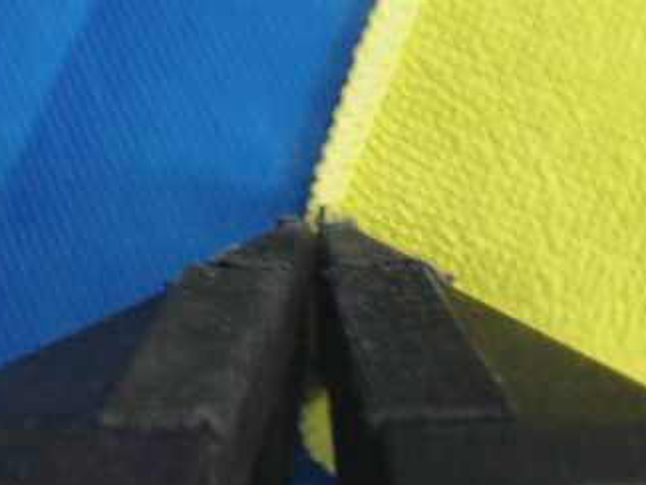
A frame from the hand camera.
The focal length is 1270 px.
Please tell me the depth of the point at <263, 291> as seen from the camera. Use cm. Roughly 12.2 cm from the viewpoint.
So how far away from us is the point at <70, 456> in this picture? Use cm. About 8.0 cm from the camera.
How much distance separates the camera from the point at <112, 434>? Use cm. 8.3 cm or so.
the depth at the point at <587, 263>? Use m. The camera is 0.165 m from the point at <587, 263>.
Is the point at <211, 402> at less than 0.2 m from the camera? yes
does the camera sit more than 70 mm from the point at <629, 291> yes
